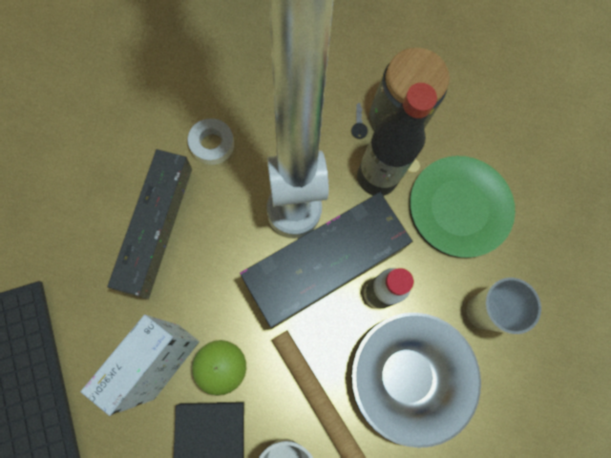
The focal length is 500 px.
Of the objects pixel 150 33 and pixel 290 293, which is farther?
pixel 150 33

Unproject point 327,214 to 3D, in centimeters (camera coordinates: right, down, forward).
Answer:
(3.1, -2.1, 70.2)

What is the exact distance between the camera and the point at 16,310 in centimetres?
63.4

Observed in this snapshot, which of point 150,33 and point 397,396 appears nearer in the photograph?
point 397,396

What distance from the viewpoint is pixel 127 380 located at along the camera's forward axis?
0.473 meters

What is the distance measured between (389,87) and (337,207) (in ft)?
0.576

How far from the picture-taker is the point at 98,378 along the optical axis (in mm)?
472

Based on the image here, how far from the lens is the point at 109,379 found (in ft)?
1.548

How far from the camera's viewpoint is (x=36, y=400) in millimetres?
610

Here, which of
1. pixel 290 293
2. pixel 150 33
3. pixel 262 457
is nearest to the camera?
pixel 262 457

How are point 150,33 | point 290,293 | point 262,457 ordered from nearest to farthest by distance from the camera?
point 262,457 < point 290,293 < point 150,33

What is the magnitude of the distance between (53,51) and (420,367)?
0.688m

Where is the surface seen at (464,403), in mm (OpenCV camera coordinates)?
(195, 214, 618)

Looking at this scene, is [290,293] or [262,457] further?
[290,293]

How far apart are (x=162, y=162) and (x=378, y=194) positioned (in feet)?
0.928

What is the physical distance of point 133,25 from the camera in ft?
2.490

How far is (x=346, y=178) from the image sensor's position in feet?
2.350

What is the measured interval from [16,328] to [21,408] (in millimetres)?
97

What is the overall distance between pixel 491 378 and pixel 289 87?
18.92 inches

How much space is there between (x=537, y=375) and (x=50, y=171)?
0.714m

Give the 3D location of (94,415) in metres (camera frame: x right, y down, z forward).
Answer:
(-0.261, 0.231, 0.624)

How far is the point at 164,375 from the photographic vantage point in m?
0.584

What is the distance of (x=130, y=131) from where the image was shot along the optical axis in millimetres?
718
